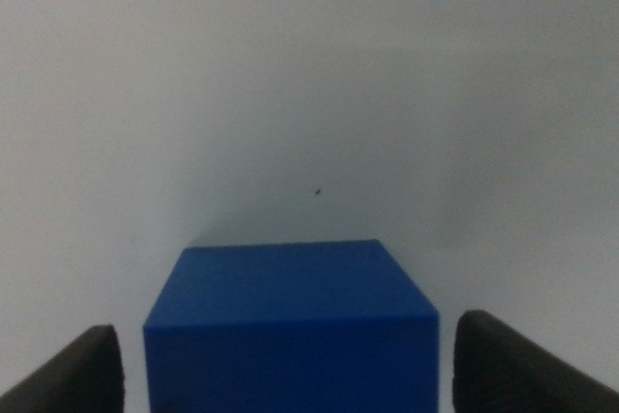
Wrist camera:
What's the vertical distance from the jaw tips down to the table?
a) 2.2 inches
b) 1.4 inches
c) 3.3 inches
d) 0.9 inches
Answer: b)
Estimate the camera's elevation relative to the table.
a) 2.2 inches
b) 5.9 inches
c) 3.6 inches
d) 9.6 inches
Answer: b)
